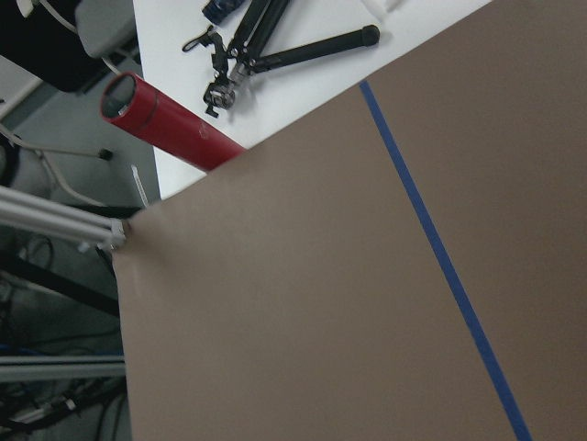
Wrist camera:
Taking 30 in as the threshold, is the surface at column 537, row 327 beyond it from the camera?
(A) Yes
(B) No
(B)
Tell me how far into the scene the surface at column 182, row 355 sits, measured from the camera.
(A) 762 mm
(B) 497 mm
(B)
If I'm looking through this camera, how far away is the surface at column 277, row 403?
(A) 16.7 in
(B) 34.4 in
(A)
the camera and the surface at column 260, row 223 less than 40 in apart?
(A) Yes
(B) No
(A)
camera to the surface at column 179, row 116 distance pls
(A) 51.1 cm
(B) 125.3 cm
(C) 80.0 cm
(A)
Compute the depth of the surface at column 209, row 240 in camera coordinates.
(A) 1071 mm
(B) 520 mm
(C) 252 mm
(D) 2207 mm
(B)
